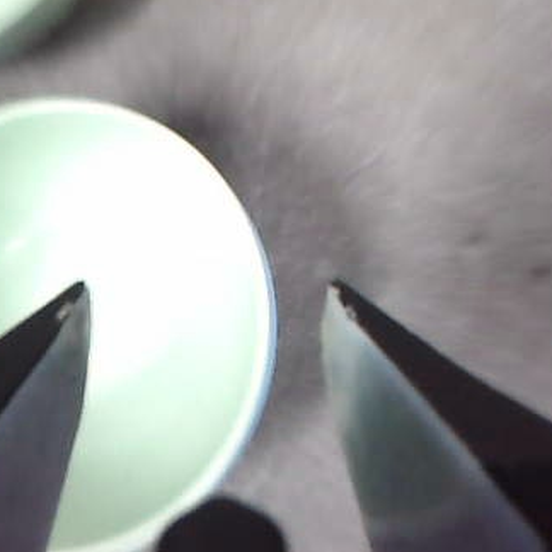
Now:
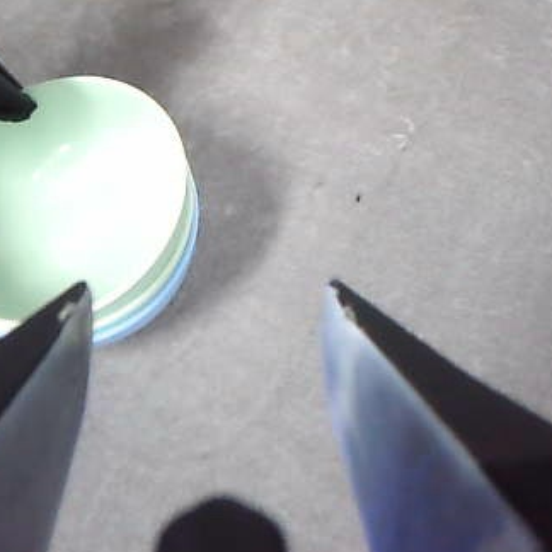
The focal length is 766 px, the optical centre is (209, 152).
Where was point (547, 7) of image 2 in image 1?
out of view
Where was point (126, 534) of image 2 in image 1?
out of view
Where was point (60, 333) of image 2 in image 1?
on the gripper
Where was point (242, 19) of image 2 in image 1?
out of view
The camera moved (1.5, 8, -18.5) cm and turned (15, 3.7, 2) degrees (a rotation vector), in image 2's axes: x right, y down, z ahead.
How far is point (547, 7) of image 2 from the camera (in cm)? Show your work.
Same point in image 1: out of view, so can't triangulate
Depth ≈ 48.6 cm
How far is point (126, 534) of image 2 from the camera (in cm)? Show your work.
Same point in image 1: out of view, so can't triangulate
Depth ≈ 37.4 cm
